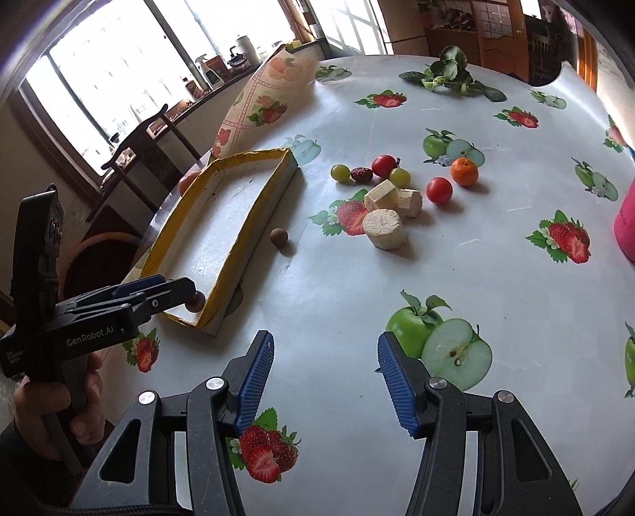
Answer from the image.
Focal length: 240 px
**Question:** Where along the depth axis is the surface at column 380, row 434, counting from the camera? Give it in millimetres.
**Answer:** I'd estimate 148 millimetres.

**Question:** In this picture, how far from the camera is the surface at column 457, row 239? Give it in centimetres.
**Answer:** The surface at column 457, row 239 sits about 21.4 centimetres away.

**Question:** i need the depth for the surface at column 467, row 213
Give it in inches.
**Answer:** 8.9 inches, roughly.

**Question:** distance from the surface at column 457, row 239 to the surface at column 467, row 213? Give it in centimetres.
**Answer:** About 4.0 centimetres.

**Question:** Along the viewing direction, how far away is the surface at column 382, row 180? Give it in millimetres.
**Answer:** The depth is 293 millimetres.

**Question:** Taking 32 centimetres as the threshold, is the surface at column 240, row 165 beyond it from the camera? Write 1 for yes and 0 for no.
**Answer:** 1

